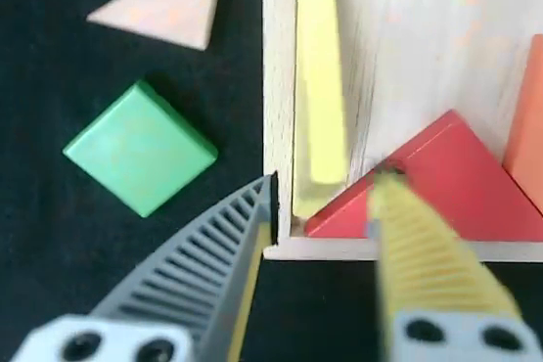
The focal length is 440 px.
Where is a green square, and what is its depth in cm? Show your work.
Pixel: (140, 149)
Opposite edges: (101, 114), (180, 188)
Span in pixels = sqrt((180 - 101)^2 + (188 - 114)^2) = 108 px
Physical span ≈ 3.5 cm
Distance = focal length * physical span / span in pixels = 440 * 3.5 / 108 = 14.3 cm
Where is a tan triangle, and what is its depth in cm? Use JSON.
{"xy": [168, 7], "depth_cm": 13.1}
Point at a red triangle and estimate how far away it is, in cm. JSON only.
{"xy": [449, 166], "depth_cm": 15.0}
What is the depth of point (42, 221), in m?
0.160
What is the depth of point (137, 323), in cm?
7.4
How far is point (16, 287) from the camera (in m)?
0.171
